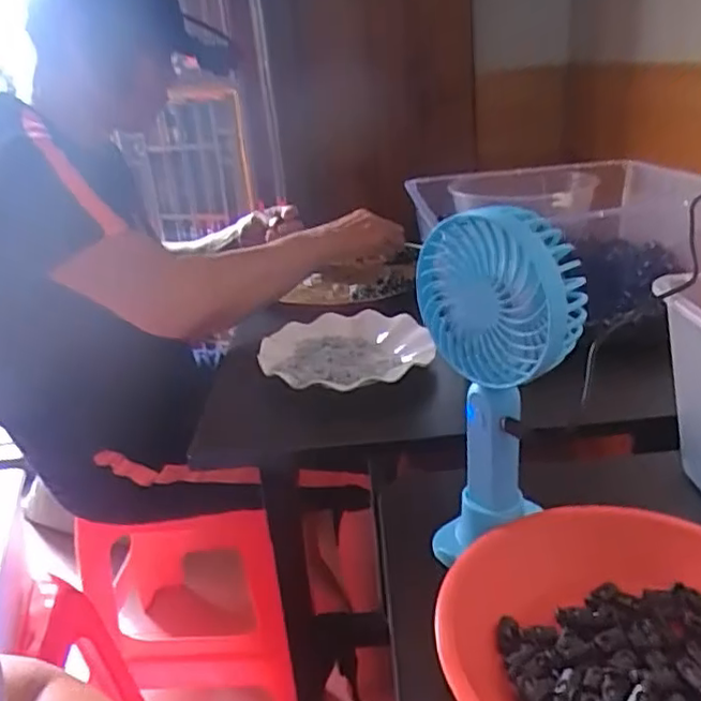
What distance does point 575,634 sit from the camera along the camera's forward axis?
35.7cm

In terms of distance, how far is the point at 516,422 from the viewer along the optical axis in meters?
0.39

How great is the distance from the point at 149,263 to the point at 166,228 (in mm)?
964

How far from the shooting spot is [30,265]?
81.6 cm

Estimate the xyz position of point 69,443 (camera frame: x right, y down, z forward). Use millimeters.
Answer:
(-389, 128, 926)

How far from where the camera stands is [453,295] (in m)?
0.41

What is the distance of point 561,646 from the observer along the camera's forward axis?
351 millimetres

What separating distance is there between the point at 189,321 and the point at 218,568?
842 mm

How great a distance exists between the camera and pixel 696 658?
339 millimetres

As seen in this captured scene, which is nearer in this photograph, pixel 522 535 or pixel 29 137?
pixel 522 535

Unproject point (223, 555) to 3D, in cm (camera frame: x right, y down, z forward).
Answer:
(-27.2, 44.0, 143.4)

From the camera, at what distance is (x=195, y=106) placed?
130.2 centimetres

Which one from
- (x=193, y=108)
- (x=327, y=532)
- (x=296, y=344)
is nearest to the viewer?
(x=296, y=344)

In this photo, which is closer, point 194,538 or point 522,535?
point 522,535

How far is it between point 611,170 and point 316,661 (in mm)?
720

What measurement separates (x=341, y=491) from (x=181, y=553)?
584 millimetres

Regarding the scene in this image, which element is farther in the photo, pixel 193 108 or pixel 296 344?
pixel 193 108

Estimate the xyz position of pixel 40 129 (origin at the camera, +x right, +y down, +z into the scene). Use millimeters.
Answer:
(-356, -254, 768)

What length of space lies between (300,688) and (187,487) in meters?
0.34

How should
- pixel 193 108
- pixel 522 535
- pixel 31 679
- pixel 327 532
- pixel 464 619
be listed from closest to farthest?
1. pixel 31 679
2. pixel 464 619
3. pixel 522 535
4. pixel 327 532
5. pixel 193 108

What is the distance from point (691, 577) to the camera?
0.39m

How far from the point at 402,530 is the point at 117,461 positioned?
0.51 metres

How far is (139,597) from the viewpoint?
4.805ft
